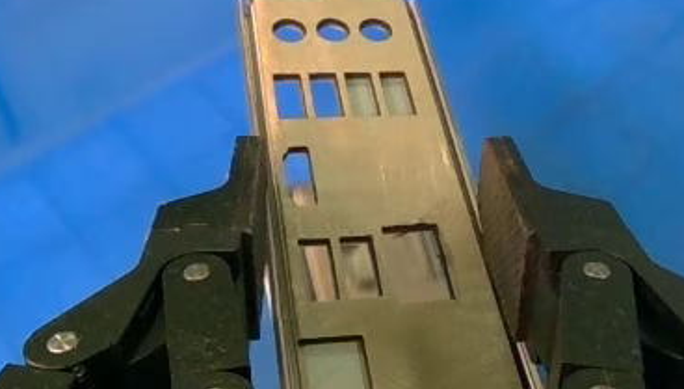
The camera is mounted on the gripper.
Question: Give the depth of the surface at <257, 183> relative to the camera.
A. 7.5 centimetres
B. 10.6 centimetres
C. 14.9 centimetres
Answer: C

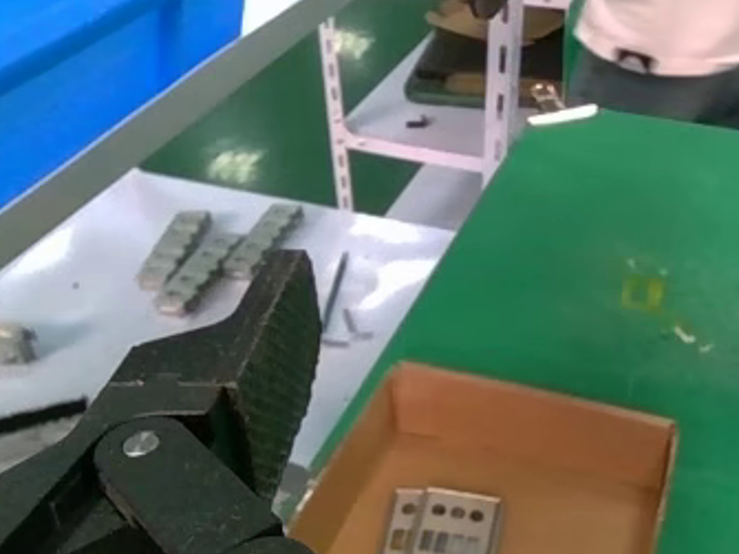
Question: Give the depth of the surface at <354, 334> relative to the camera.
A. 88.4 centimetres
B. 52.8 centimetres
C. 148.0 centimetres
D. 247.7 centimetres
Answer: A

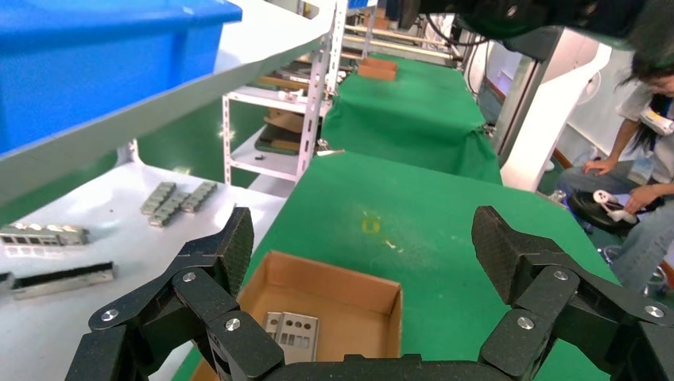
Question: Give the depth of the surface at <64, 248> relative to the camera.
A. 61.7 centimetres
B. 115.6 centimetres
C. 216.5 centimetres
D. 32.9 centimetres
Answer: A

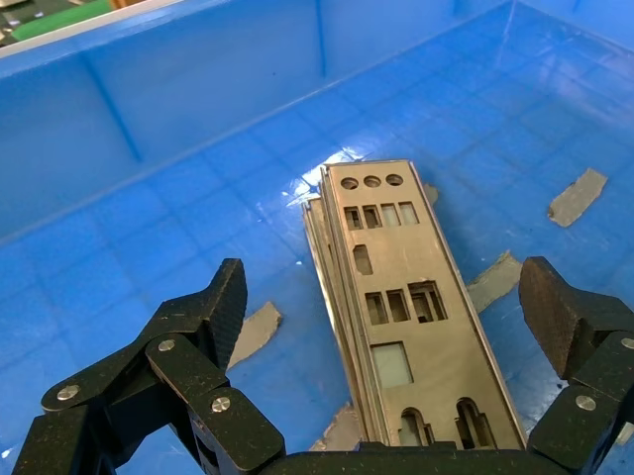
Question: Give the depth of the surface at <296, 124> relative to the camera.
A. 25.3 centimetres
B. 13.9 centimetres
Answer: A

